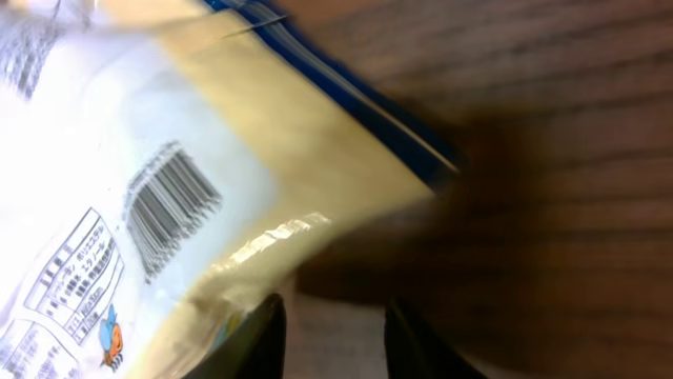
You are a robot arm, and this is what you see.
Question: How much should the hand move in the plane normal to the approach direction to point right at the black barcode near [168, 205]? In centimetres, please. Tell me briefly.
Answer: The gripper should go 5.0 cm left and 2.3 cm up.

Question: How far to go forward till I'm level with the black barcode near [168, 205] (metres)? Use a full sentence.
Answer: The forward distance from the fingertips along the approach axis to the black barcode near [168, 205] is 0.020 m.

